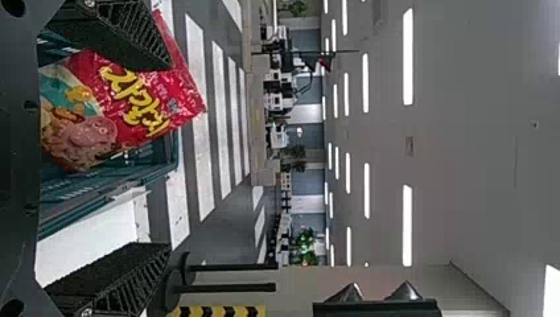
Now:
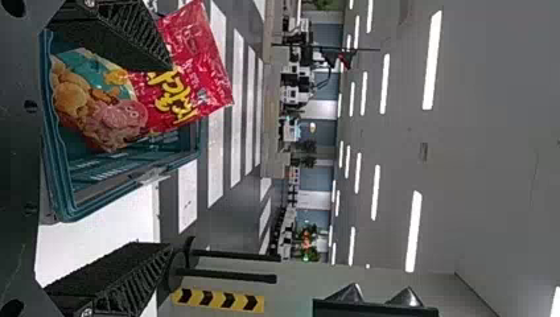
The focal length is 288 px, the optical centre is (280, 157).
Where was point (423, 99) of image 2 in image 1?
[403, 95]
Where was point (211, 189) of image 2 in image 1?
[202, 202]
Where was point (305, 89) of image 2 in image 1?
[289, 94]
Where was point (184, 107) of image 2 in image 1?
[155, 119]
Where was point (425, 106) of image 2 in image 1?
[406, 101]
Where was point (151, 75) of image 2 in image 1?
[116, 90]
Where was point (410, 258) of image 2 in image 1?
[406, 252]
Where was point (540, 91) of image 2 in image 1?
[512, 78]
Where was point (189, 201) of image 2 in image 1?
[180, 217]
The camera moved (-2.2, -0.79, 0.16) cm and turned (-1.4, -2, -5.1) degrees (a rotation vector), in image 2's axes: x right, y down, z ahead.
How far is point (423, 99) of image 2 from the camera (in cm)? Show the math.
Match in image 1: (403, 95)
Lens distortion: small
With the camera's turn undone = (403, 95) rotated by (1.4, 2, 5.1) degrees = (421, 98)
Shift in x = 421 − 423 = -2 px, too small to triangulate
Depth by eye ≈ 407.6 cm
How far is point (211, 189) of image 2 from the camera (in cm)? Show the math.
Match in image 1: (202, 202)
Lens distortion: small
With the camera's turn undone = (202, 202) rotated by (1.4, 2, 5.1) degrees = (210, 188)
Shift in x = 210 − 211 = -1 px, too small to triangulate
Depth by eye ≈ 336.5 cm
